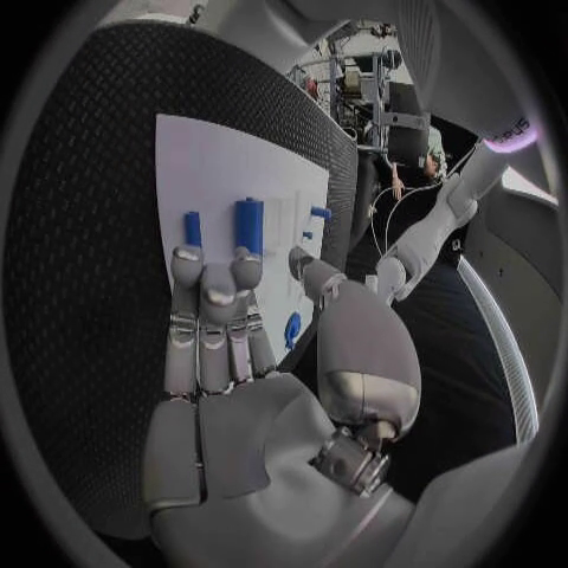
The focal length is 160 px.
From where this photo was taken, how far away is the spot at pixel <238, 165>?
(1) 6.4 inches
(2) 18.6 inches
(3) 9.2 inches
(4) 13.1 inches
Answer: (1)
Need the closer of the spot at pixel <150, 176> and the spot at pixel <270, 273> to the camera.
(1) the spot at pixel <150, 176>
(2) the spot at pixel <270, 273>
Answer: (1)
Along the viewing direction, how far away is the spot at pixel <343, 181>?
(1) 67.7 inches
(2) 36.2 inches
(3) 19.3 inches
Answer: (3)
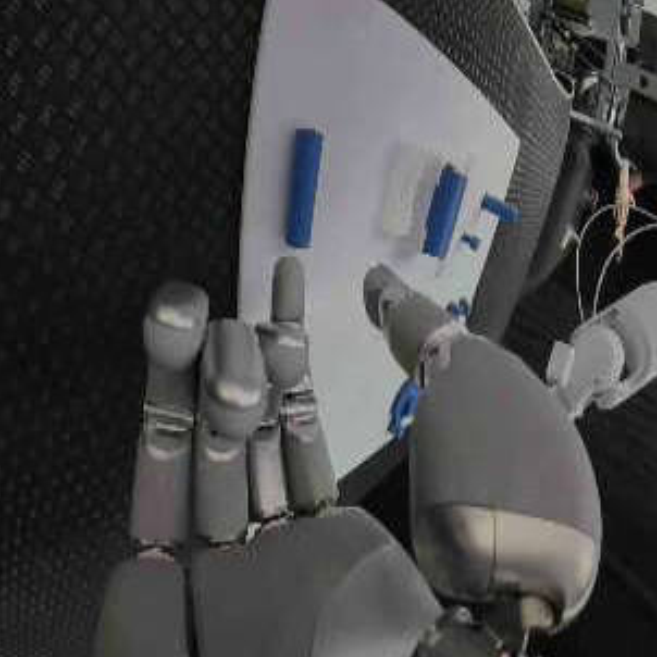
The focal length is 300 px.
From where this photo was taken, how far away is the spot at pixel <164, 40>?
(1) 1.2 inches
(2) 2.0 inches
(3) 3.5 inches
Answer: (3)
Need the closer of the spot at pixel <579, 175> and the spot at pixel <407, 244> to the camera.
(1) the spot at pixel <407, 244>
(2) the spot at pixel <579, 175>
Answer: (1)
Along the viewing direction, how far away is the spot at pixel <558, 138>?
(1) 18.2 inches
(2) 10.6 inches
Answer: (1)
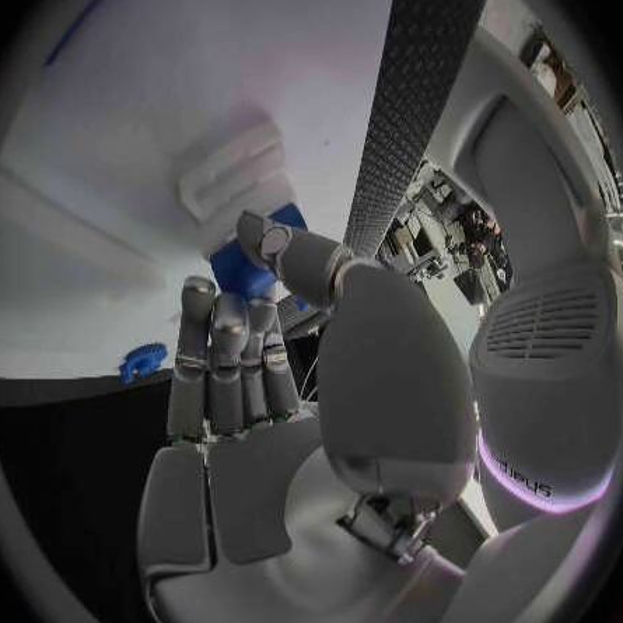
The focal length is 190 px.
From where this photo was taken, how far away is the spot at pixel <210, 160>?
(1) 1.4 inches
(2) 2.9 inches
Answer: (2)
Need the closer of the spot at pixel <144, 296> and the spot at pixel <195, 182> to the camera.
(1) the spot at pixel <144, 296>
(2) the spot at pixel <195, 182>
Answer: (2)
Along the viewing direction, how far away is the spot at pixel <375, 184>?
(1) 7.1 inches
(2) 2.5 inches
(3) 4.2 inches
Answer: (1)
